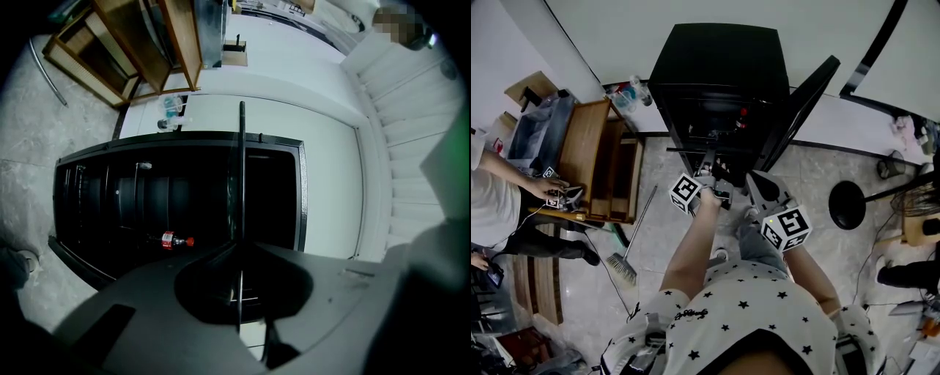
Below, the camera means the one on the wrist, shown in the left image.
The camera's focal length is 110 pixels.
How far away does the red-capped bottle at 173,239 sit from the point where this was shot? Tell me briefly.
About 11.9in from the camera.
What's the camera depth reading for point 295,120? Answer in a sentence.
I'd estimate 35.2in.
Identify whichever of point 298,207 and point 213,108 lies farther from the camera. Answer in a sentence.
Point 213,108 is farther.
